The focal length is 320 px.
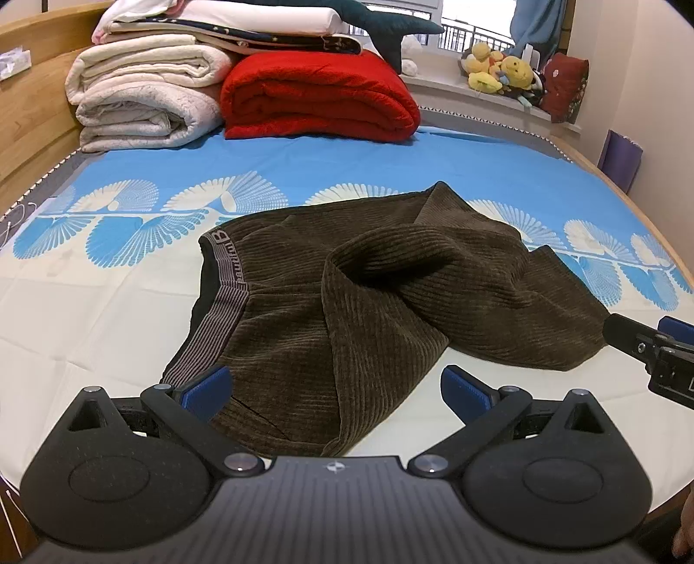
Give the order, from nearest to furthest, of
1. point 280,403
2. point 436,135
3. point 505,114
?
point 280,403 < point 436,135 < point 505,114

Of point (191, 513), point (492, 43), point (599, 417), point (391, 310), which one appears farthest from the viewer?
point (492, 43)

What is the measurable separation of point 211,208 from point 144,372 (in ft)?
1.17

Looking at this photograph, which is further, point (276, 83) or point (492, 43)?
point (492, 43)

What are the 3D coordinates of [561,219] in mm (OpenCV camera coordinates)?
(563, -182, 662)

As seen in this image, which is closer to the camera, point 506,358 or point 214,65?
point 506,358

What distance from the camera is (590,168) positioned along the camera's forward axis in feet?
3.11

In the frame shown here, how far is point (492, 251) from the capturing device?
0.40 m

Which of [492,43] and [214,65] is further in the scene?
[492,43]

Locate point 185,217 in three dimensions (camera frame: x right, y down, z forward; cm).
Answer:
(-28.7, -13.9, 54.7)

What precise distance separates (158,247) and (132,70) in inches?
27.60

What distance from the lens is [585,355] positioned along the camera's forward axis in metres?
0.36

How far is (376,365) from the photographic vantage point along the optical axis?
1.114 ft

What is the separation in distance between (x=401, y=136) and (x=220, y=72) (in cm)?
57.0

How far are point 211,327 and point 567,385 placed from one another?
46.2 centimetres

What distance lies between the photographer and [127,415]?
7.9cm

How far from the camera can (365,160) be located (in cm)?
76.2

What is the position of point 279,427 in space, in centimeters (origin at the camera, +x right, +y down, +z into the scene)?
(-5.9, 13.7, 30.1)

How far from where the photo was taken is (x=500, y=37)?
4.792 feet

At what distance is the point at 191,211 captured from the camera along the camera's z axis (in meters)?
0.56

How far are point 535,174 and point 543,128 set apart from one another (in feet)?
2.14

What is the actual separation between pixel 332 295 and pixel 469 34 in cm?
225.1

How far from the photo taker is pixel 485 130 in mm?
1098
